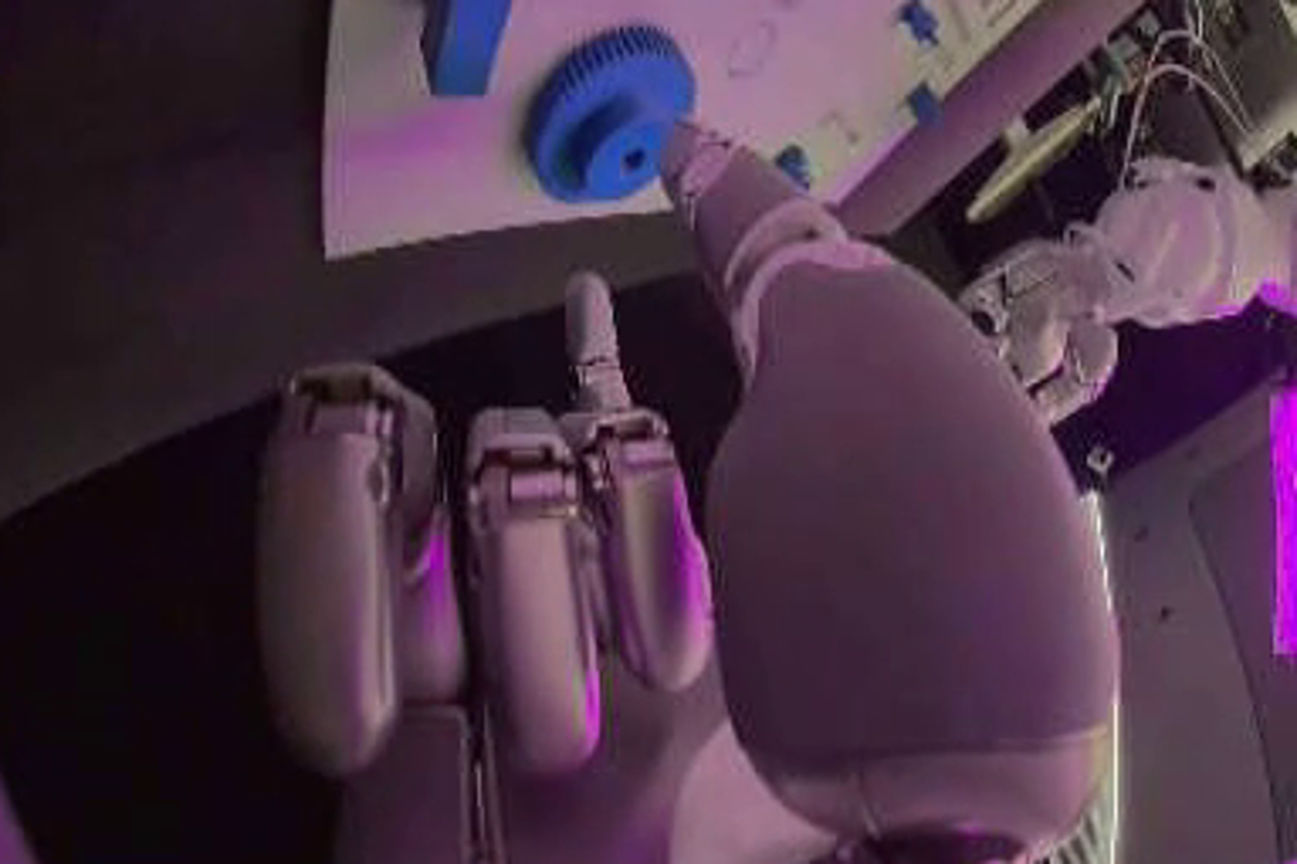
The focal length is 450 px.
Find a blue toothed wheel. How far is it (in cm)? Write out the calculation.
Location: (601, 120)
Edge pixels: (564, 198), (654, 27)
Size in pixels = √((654 − 564)² + (198 − 27)²) = 193 px
True size ≈ 5.3 cm
Distance from the camera = focal length × true size / size in pixels = 450 × 5.3 / 193 = 12.4 cm
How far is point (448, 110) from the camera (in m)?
0.10
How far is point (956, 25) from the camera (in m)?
0.23
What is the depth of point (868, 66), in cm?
22.0
